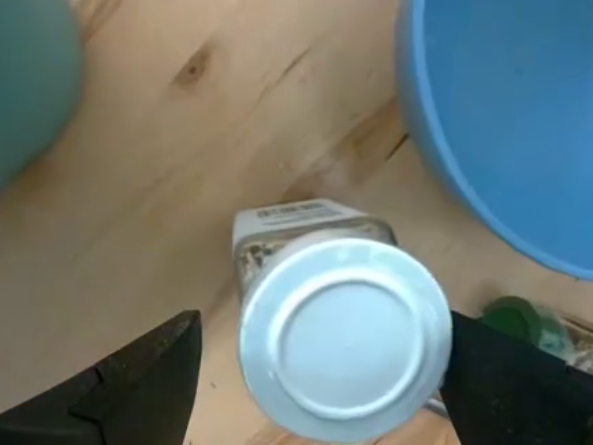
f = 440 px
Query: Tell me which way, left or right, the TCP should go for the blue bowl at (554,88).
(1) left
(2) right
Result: 2
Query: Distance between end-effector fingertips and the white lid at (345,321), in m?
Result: 0.022 meters.
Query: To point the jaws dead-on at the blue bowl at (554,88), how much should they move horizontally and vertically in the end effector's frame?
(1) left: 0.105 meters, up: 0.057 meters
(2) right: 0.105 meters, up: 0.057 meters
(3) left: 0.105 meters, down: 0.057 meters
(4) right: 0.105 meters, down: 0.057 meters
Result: 2
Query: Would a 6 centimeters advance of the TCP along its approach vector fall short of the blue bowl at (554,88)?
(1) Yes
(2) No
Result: 1
